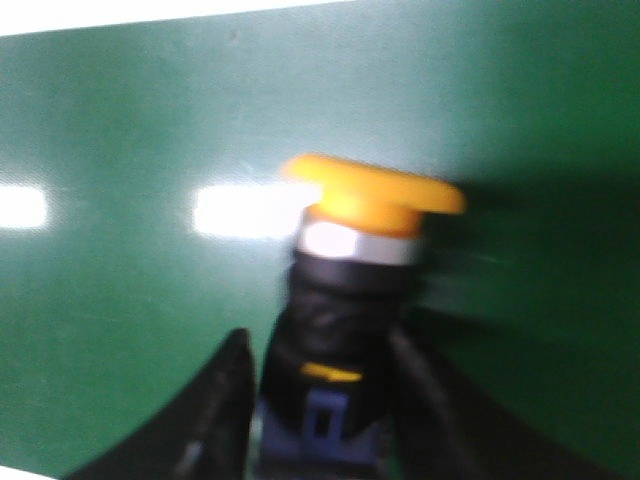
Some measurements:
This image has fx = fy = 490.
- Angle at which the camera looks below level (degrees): 74
